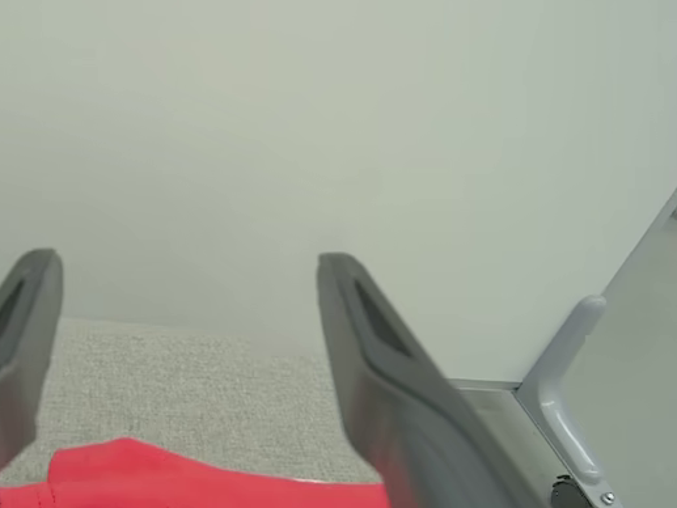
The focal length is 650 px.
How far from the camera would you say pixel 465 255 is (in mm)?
814

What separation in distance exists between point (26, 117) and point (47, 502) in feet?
1.401

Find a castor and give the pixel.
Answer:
[575, 503]

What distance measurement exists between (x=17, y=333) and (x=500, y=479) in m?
0.060

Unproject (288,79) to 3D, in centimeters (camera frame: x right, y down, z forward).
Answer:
(-4.5, -16.3, 60.3)

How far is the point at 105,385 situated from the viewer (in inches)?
12.94

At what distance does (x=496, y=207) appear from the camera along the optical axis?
786 millimetres

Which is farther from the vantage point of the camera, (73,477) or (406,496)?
(73,477)

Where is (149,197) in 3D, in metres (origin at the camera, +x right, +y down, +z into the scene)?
(-0.183, -0.055, 0.616)

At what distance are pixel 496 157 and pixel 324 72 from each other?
9.03 inches

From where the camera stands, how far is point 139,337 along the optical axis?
1.259 feet

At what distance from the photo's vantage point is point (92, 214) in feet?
1.983

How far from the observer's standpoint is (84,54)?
51.5cm

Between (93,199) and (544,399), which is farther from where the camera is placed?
(544,399)

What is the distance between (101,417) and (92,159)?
33.5cm

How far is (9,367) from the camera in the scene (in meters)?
0.075

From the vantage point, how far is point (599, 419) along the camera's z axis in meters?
1.244

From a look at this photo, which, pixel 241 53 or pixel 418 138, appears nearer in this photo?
pixel 241 53
